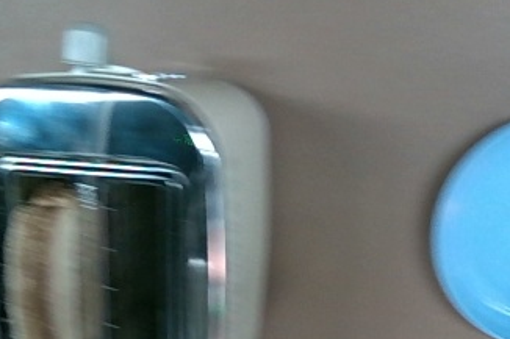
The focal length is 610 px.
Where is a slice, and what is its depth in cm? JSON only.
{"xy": [52, 278], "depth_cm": 31.4}
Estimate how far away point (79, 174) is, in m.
0.335
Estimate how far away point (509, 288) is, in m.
0.511
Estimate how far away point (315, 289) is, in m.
0.536
